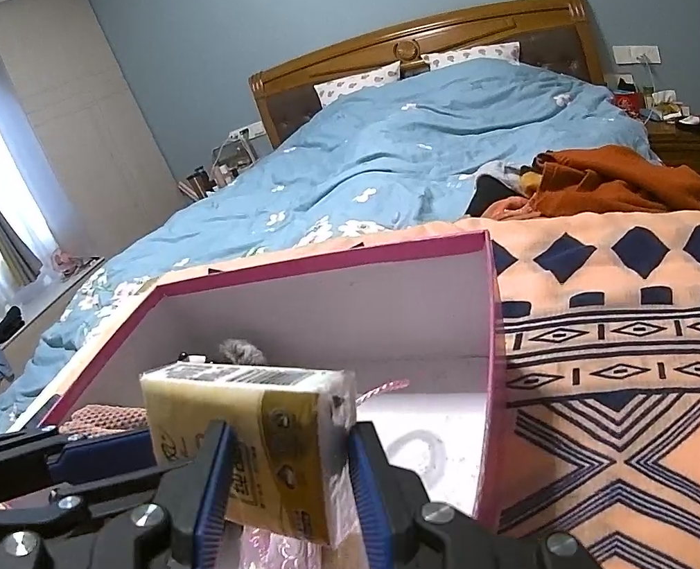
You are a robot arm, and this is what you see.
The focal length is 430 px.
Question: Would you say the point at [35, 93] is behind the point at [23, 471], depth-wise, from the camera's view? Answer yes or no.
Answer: yes

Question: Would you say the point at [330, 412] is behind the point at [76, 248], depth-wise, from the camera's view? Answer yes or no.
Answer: no

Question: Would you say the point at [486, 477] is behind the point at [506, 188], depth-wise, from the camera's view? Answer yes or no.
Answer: no

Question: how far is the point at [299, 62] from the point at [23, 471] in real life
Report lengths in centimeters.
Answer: They're about 225.4 cm apart.

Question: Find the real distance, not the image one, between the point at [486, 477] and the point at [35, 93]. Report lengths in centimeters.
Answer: Looks like 281.4 cm.

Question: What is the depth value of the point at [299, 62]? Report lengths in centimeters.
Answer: Looks like 200.2 cm.

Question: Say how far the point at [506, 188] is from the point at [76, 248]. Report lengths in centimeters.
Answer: I'd say 259.5 cm.

